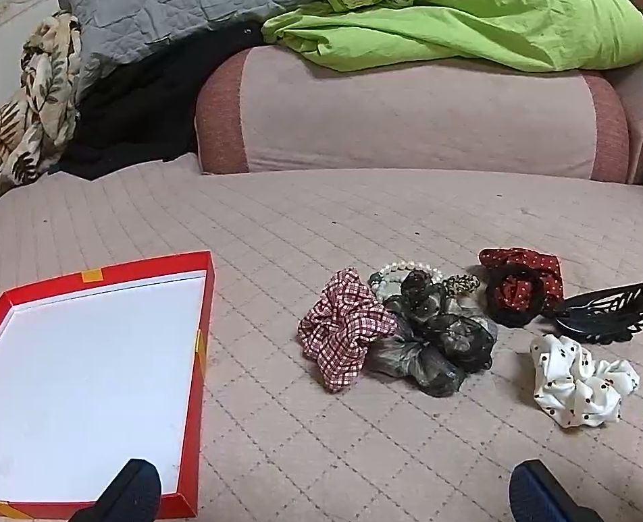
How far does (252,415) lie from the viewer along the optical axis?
0.267 metres

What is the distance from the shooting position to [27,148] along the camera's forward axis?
2.314 ft

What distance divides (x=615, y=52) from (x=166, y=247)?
83.6 cm

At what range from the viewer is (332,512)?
202mm

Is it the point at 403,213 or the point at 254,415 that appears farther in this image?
the point at 403,213

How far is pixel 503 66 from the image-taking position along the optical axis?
0.622 meters

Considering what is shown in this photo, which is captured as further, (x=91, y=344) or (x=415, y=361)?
(x=91, y=344)

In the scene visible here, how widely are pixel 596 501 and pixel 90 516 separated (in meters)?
0.269

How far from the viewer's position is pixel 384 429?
0.252 meters

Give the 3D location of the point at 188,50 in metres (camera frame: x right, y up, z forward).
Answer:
(-0.251, 0.415, 0.698)

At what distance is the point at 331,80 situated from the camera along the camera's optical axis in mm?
640

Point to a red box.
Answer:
(198, 324)

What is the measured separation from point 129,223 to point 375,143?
1.299 ft

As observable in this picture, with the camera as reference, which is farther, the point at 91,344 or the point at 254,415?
the point at 91,344

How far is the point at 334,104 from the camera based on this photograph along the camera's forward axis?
0.644m

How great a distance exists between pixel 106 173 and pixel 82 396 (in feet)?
1.775

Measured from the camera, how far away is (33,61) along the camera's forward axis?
0.703 meters

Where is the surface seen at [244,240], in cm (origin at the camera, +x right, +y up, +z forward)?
(-8.7, 2.5, 46.8)
